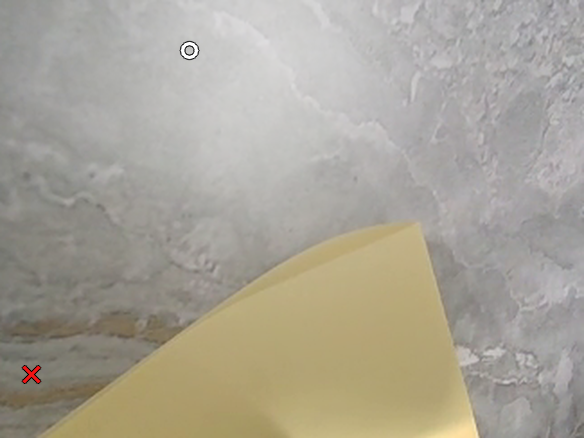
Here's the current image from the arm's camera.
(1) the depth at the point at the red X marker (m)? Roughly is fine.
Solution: 0.07 meters
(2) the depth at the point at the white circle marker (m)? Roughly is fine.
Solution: 0.07 meters
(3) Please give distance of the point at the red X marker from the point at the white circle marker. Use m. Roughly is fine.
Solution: 0.03 meters
